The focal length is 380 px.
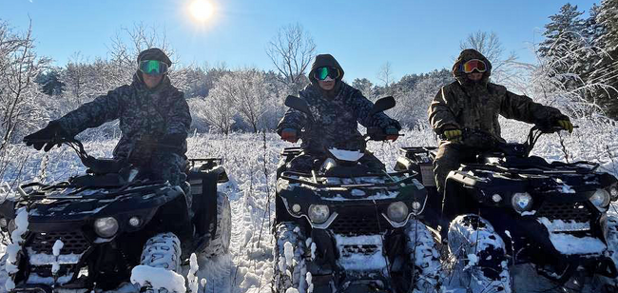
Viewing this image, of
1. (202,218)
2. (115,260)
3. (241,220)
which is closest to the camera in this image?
(115,260)

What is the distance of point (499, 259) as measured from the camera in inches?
109

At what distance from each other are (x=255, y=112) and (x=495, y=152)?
36186mm

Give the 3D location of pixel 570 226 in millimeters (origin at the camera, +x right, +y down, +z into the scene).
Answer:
(2033, 624, 2991)

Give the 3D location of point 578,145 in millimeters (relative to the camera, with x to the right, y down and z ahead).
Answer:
(7163, -38, 10257)

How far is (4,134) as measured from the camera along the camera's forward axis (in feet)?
41.1

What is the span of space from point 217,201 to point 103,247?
174cm

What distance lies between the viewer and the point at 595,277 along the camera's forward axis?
292cm

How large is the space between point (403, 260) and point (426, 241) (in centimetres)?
25

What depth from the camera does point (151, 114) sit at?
412 cm

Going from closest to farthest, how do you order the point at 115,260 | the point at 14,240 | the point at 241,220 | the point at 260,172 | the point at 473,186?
the point at 14,240, the point at 115,260, the point at 473,186, the point at 241,220, the point at 260,172

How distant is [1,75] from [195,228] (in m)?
13.6

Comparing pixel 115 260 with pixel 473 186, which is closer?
pixel 115 260

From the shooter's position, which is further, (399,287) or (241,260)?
(241,260)

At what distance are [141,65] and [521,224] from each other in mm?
3875

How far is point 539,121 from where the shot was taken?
13.7 feet

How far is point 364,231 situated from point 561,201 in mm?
1487

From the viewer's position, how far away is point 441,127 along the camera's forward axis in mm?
3873

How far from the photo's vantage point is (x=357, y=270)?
2694 millimetres

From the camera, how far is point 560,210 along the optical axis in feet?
9.98

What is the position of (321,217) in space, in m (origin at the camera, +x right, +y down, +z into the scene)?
(0.09, 0.51, 2.74)

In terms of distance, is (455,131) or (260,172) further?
(260,172)

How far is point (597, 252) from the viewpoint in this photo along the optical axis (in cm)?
279
